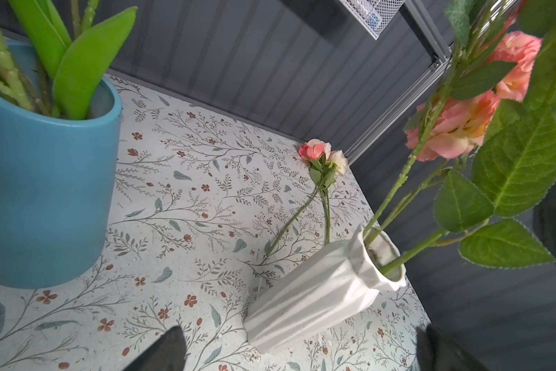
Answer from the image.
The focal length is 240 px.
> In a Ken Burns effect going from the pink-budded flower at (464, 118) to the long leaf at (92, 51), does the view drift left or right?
left
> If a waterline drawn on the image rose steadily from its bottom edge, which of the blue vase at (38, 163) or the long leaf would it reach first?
the blue vase
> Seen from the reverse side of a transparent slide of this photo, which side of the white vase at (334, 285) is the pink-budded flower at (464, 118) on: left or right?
left
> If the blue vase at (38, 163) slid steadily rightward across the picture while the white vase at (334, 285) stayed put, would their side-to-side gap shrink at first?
yes
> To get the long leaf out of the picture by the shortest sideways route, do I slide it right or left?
left
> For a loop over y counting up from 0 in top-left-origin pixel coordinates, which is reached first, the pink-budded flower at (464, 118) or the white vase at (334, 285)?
the pink-budded flower
